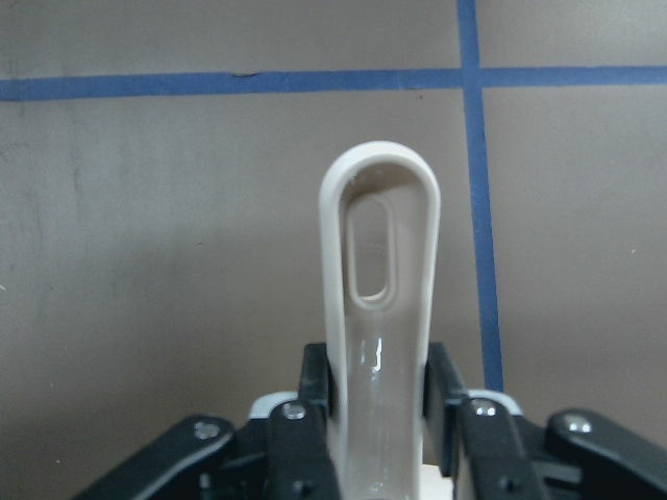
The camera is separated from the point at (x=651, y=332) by 0.253m.
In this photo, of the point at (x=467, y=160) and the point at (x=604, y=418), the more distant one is the point at (x=467, y=160).
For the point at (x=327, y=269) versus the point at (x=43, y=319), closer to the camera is the point at (x=327, y=269).
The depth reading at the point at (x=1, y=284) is 0.214m.
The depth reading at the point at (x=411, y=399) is 0.153m.
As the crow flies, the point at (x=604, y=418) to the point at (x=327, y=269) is 0.075m.
